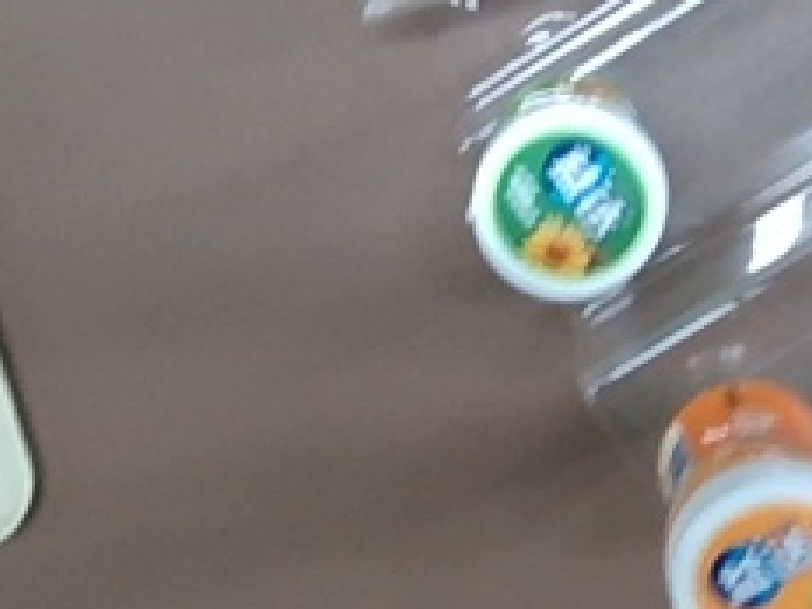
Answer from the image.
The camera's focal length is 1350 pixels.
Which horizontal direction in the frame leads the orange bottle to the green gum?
Left.
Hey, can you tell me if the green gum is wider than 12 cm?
No.
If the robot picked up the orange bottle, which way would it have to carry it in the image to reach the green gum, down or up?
Up.
